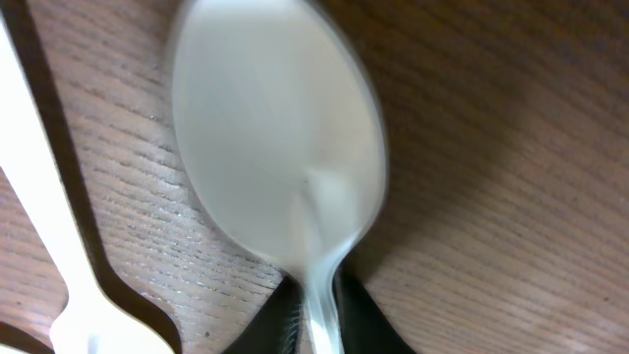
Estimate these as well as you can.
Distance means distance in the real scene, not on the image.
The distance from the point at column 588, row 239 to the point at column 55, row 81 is 5.4 inches.
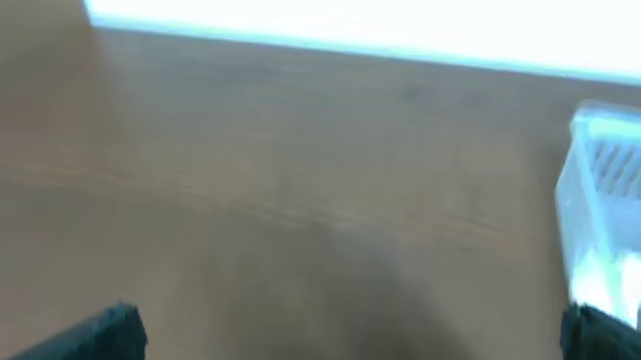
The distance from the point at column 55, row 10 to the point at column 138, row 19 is 4.4 inches.
